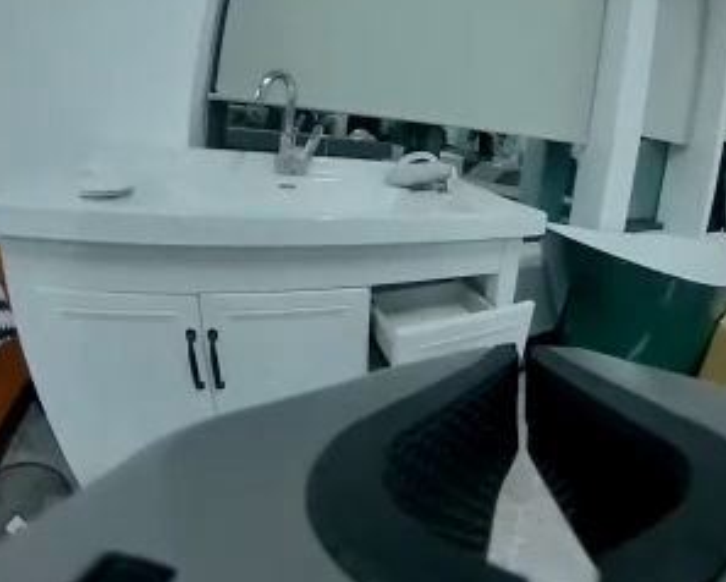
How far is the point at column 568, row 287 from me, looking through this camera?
Around 45.5 inches.

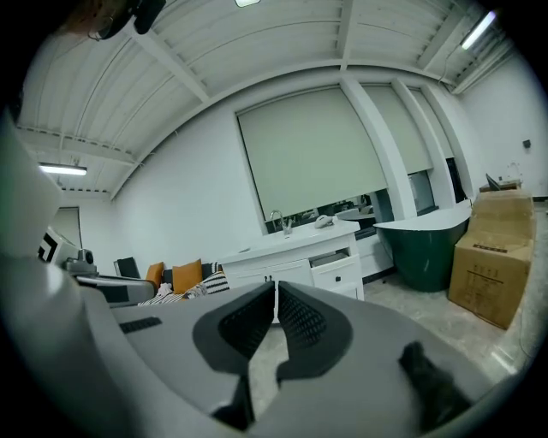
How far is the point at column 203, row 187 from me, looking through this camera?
Around 60.3 inches.

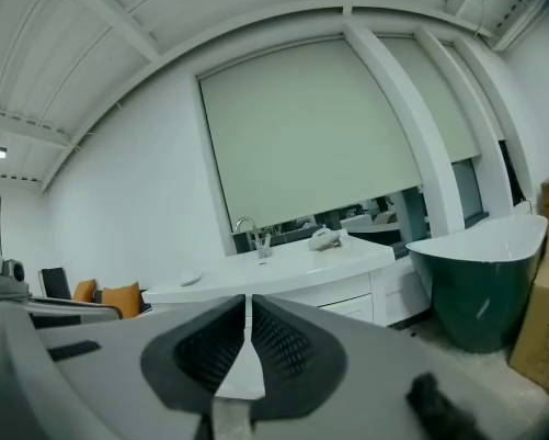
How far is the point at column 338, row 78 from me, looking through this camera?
Around 46.3 inches.

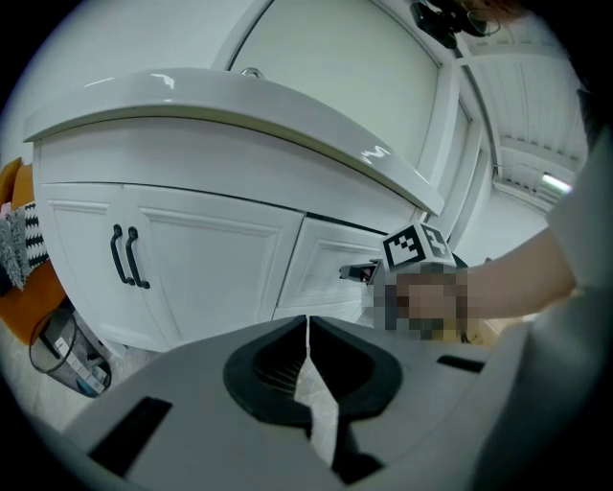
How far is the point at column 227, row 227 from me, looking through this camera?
Around 8.1 inches.

